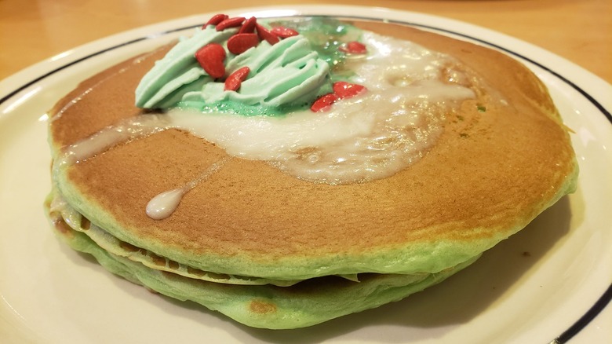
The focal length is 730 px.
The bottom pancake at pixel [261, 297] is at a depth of 19.5 centimetres.
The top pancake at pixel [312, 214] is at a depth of 19.3 centimetres.
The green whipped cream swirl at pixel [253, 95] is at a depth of 22.9 centimetres.
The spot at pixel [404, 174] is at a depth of 20.2 centimetres.
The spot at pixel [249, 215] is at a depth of 19.4 centimetres.
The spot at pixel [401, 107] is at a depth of 22.6 centimetres.
